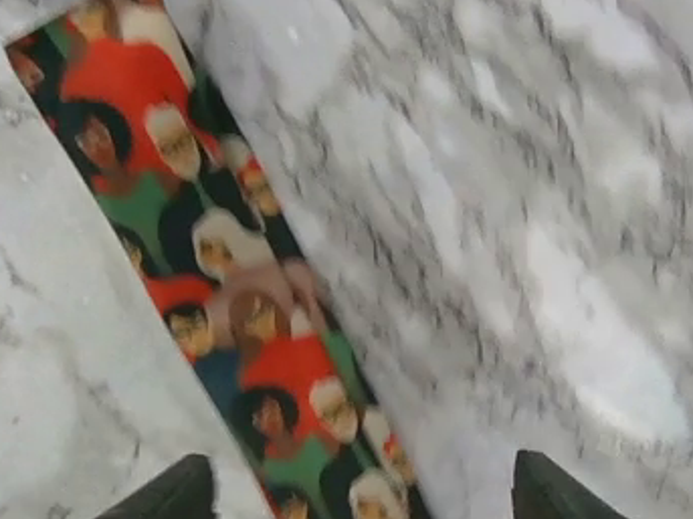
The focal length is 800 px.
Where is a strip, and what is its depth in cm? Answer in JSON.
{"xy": [122, 93], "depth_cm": 17.8}
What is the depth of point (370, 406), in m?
0.227
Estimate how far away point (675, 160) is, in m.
0.215
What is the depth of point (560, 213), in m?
0.218
